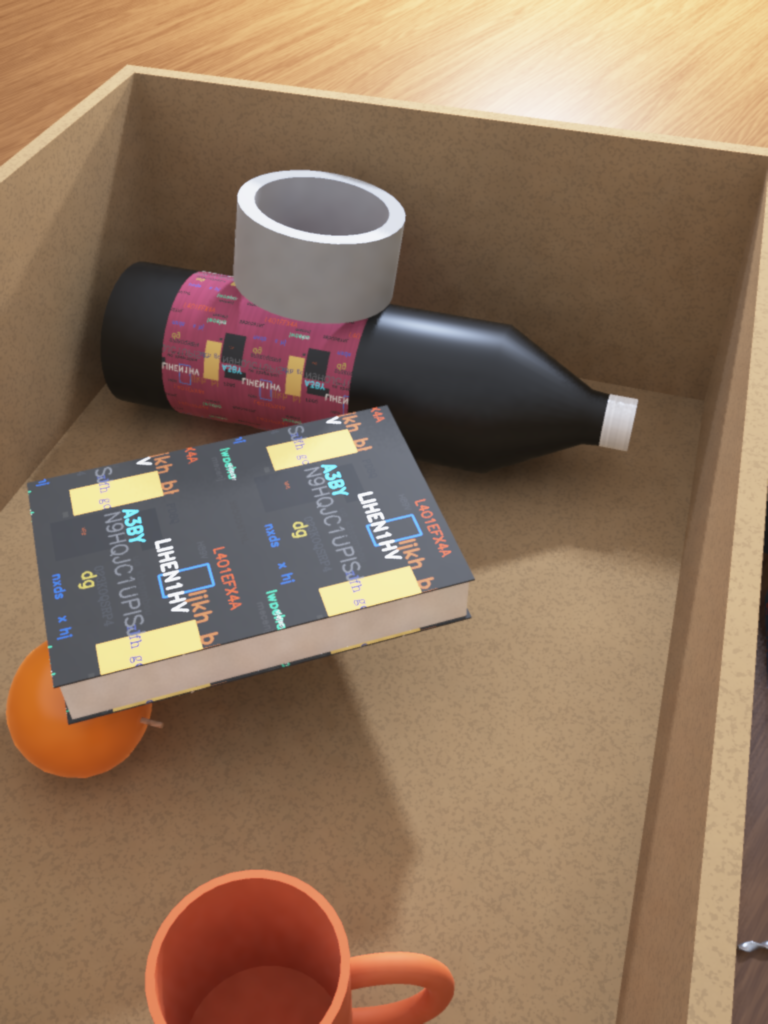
The book at pixel x=238, y=560 or the bottle at pixel x=333, y=369: which one is nearer the camera?
[A] the bottle [B] the book
[B] the book
The mug at pixel x=276, y=961 or pixel x=1, y=385: which one is nearer the camera?
[A] pixel x=1, y=385 [B] the mug at pixel x=276, y=961
[B] the mug at pixel x=276, y=961
Pixel x=621, y=981 or pixel x=107, y=408: which one is nearer the camera?
[A] pixel x=621, y=981 [B] pixel x=107, y=408
[A] pixel x=621, y=981
Pixel x=707, y=118 or pixel x=63, y=706: which one is nearer the camera?
[A] pixel x=63, y=706 [B] pixel x=707, y=118
[A] pixel x=63, y=706
Pixel x=316, y=854 or pixel x=10, y=25: which one is nearer the camera?
[A] pixel x=316, y=854 [B] pixel x=10, y=25
[A] pixel x=316, y=854
what's the real distance the mug at pixel x=276, y=961 to the book at pixel x=238, y=560
[A] 5.0 cm [B] 7.4 cm [C] 16.2 cm [D] 11.0 cm
[C] 16.2 cm
Please determine how far apart pixel x=707, y=118 and the bottle at pixel x=333, y=369 are.
[A] 61.2 cm [B] 40.9 cm [C] 136.6 cm [D] 91.4 cm
[A] 61.2 cm
Quick check: how far is pixel x=1, y=385 from pixel x=107, y=408?
[A] 10.1 cm [B] 2.6 cm [C] 19.8 cm [D] 5.1 cm
[A] 10.1 cm
